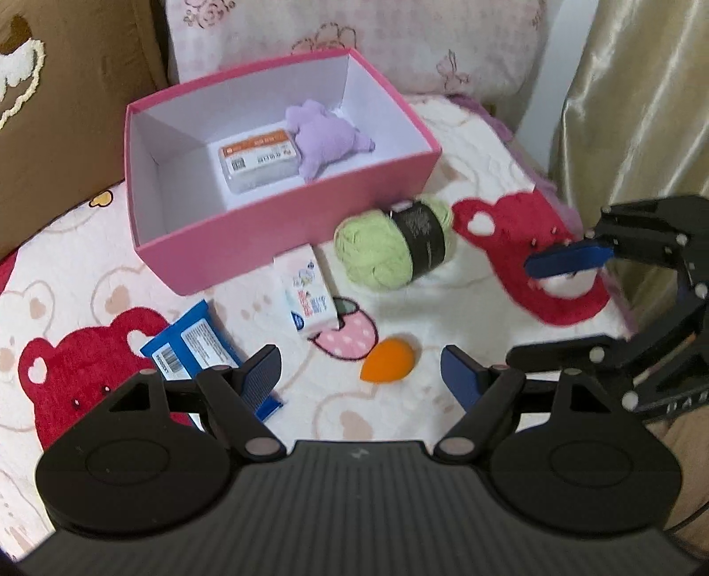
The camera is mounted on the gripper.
**If a detector's box slid from the orange egg-shaped sponge onto the blue packet seen at (195, 350) by mistake, did it slide right or left?**
Left

**Counting the green yarn ball and the blue packet seen at (195, 350), how many lie further left in the image than the blue packet seen at (195, 350): one or none?**
None

**If the picture loses rows of pixels from its top, does the green yarn ball outlast the blue packet seen at (195, 350)?**
No

